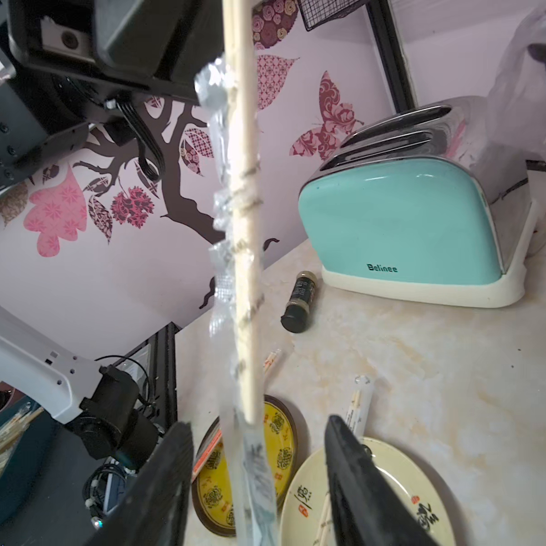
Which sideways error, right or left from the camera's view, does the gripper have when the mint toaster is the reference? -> Left
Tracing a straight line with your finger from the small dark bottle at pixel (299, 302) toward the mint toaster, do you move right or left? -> Right
